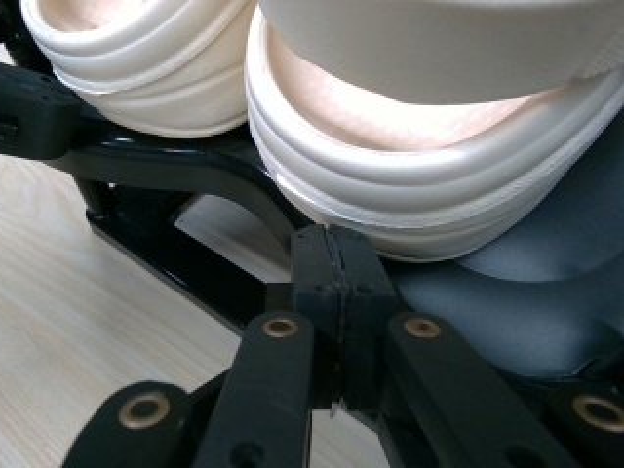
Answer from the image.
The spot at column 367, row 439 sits 193 mm from the camera.
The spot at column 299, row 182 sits 104 mm from the camera.
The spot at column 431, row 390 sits 58 mm from the camera.
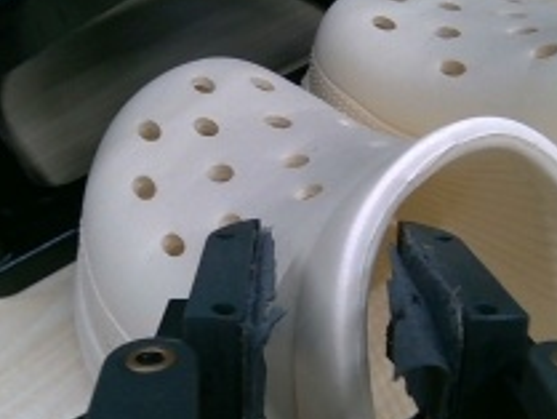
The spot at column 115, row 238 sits 153 mm from the camera.
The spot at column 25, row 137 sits 286 mm from the camera.
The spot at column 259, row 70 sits 190 mm from the camera.
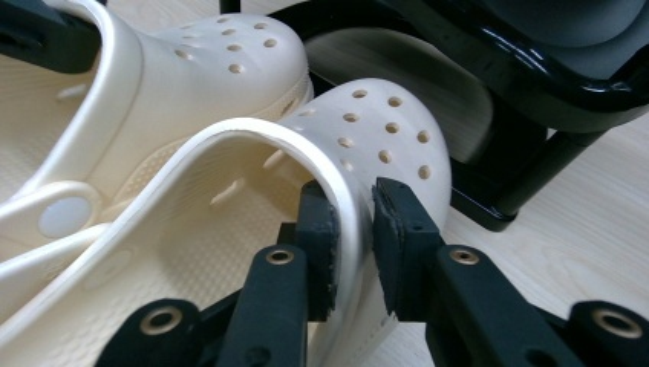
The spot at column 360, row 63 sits 315 mm from the camera.
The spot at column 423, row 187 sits 151 mm from the camera.
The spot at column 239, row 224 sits 168 mm from the camera.
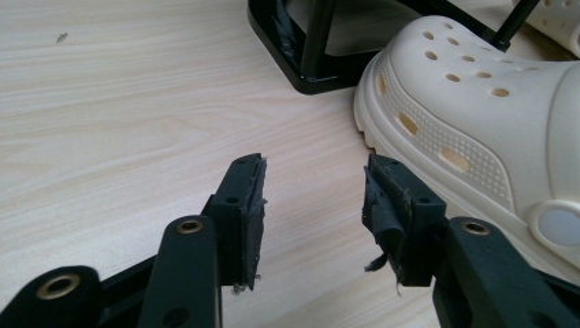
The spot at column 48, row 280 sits 56 mm from the camera.
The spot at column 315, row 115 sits 235 mm from the camera.
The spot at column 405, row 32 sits 207 mm from the camera.
